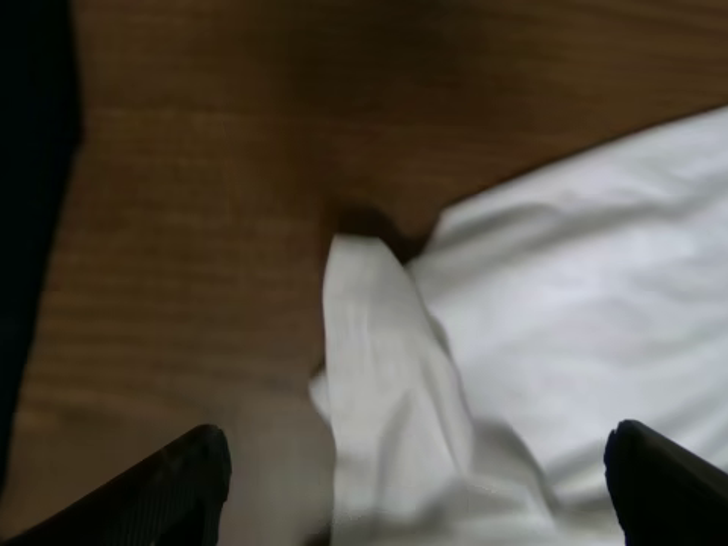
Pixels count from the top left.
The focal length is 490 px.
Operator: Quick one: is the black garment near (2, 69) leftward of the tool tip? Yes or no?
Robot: Yes
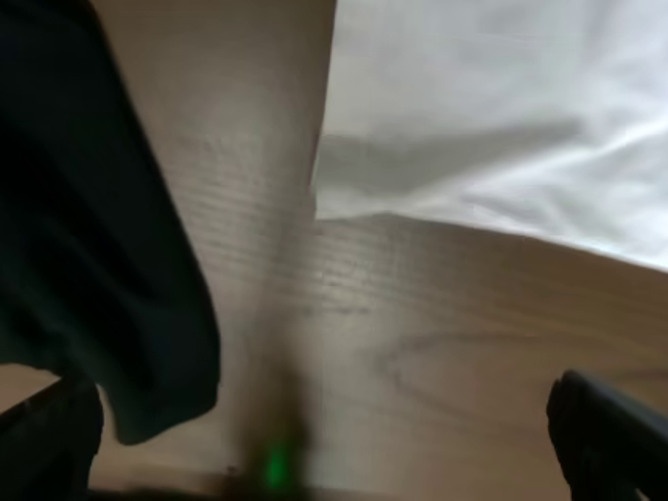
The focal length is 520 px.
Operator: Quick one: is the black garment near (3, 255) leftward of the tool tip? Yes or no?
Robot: Yes
